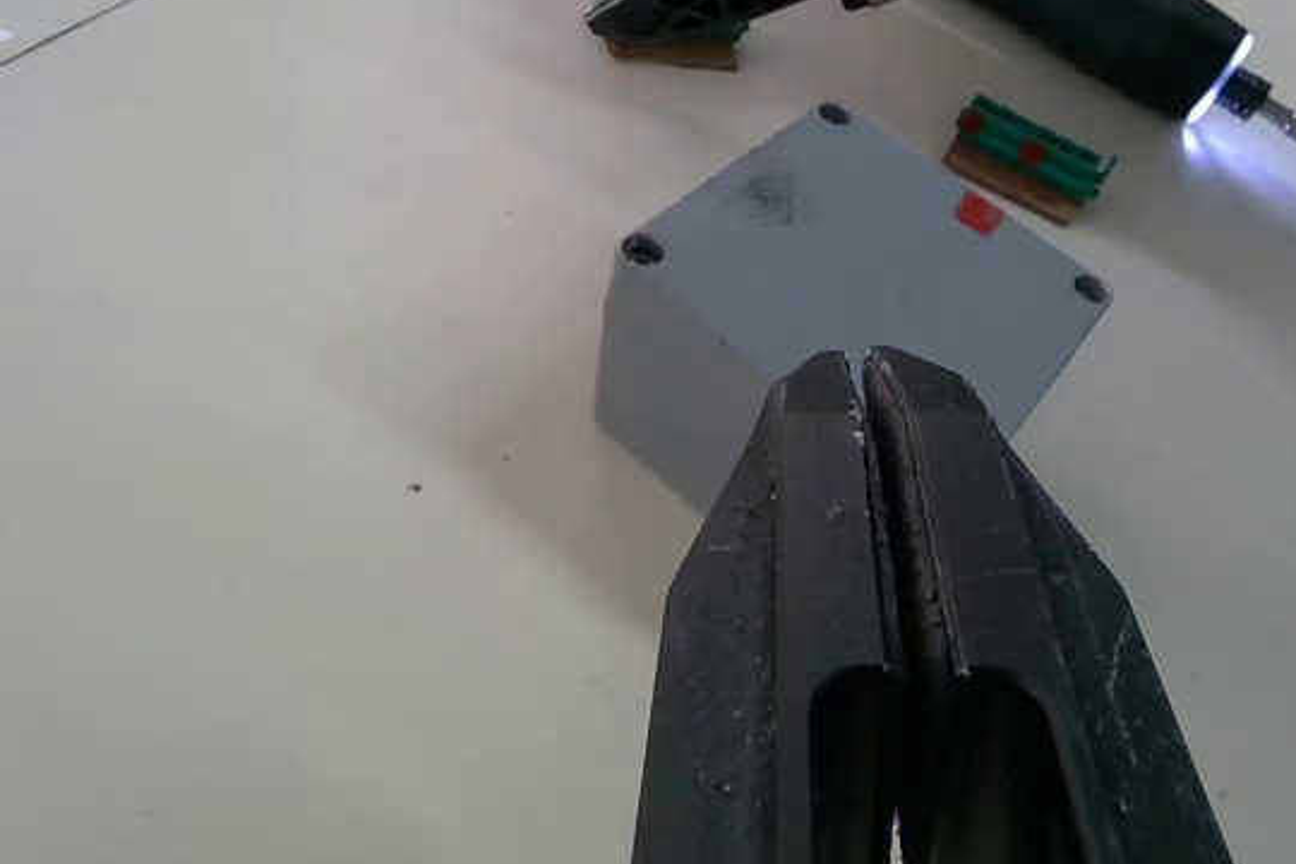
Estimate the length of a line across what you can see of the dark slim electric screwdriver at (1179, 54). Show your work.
Actual span ≈ 3.9 cm
Opposite edges: (1150, 107), (1208, 5)
Apparent span = sqrt((1208 - 1150)^2 + (107 - 5)^2) = 117 px
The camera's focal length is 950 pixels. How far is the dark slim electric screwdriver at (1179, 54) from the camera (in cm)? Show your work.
Depth = focal length * actual span / apparent span = 950 * 3.9 / 117 = 31.7 cm
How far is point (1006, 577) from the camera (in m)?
0.06
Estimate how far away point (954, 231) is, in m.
0.20
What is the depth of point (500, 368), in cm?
22.1
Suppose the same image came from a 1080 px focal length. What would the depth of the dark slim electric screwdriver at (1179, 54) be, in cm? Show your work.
Depth = focal length * actual span / apparent span = 1080 * 3.9 / 117 = 36.0 cm
